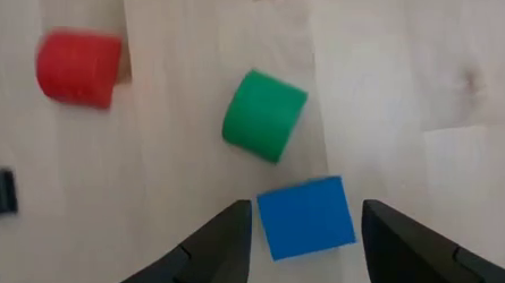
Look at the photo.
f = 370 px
[request] If the end effector should aim straight at the red block seen at (x=80, y=56), what in-plane move is needed?
A: 10 centimetres left, 4 centimetres up B: 10 centimetres right, 4 centimetres up C: 10 centimetres right, 4 centimetres down D: 10 centimetres left, 4 centimetres down
[reply] A
[request] depth of the red block seen at (x=80, y=56)
A: 25 centimetres B: 17 centimetres C: 12 centimetres D: 8 centimetres
[reply] B
[request] What is the distance that the fingertips are from the blue block seen at (x=304, y=209)?
A: 10 centimetres B: 19 centimetres C: 5 centimetres D: 36 centimetres
[reply] C
[request] To reach the green block seen at (x=268, y=101), how far do I go left or right, up or down, forward or back? A rough figure will do.
[reply] 1 centimetre left, 2 centimetres up, 6 centimetres forward
